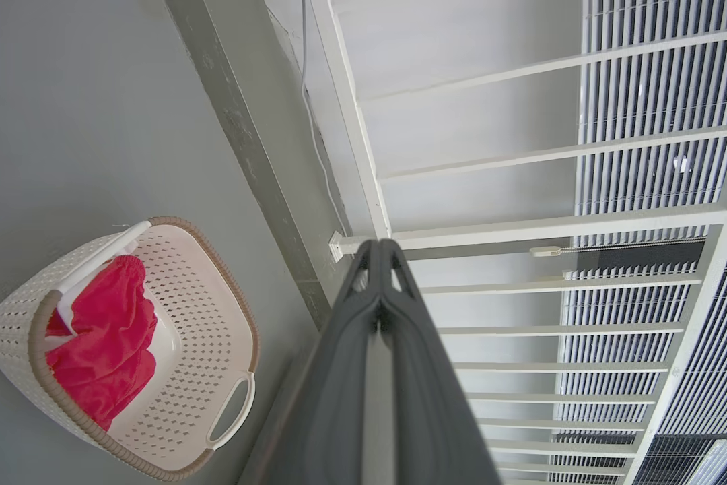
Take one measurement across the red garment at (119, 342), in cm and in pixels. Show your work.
Physical size ≈ 12.2 cm
Edge pixels: (72, 303), (154, 371)
Size in pixels = √((154 − 72)² + (371 − 303)²) = 107 px
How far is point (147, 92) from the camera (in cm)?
53.3
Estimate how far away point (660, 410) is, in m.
1.006
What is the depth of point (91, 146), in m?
0.443
